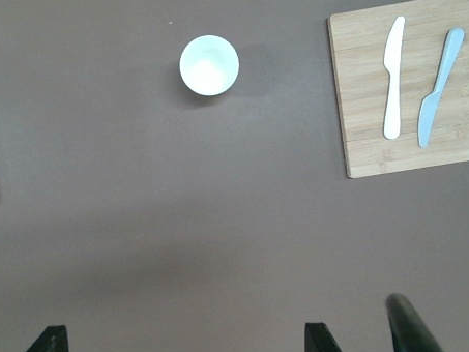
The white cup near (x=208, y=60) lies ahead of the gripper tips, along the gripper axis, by 40.8 centimeters.
